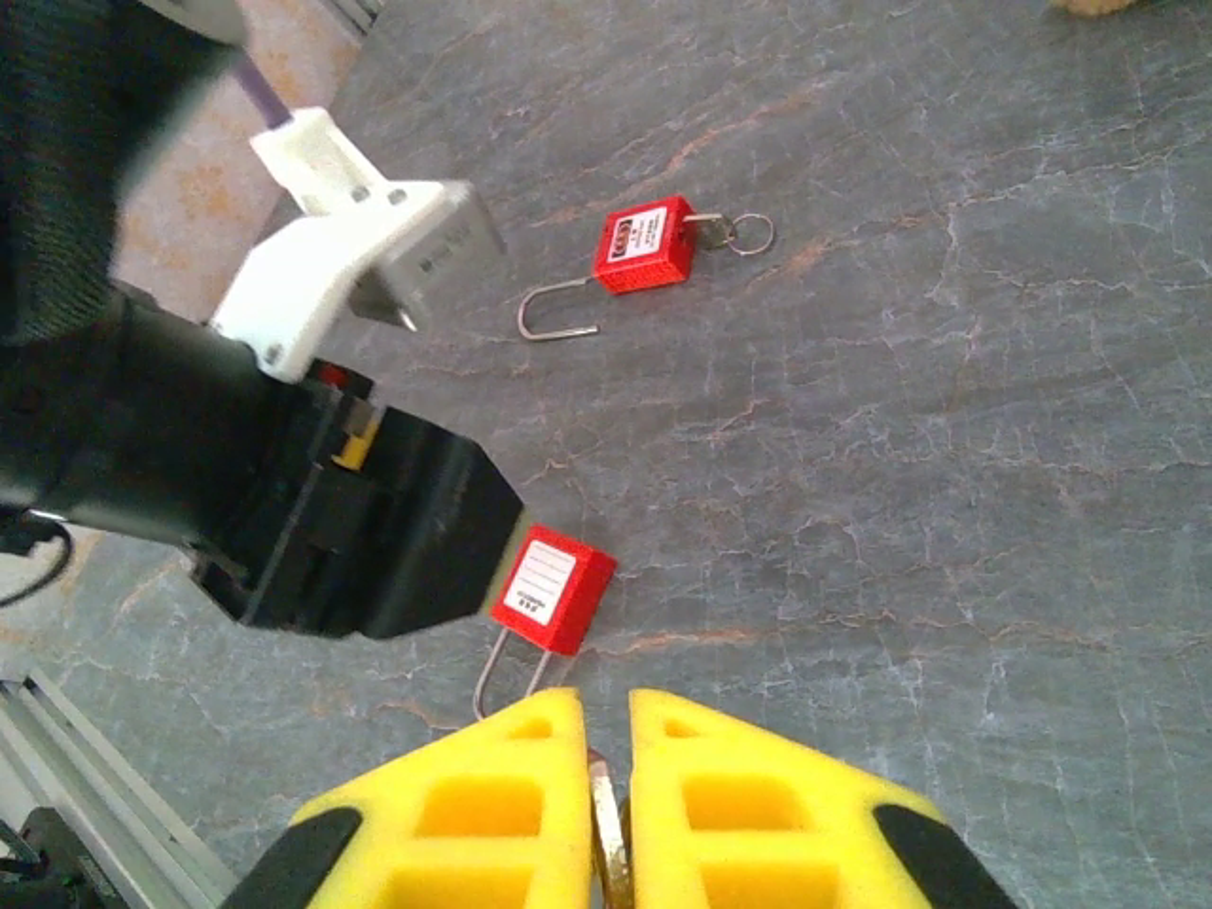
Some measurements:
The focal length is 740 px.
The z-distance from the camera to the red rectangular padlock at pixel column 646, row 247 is 36 cm.
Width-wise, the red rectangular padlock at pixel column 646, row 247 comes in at 5 cm.
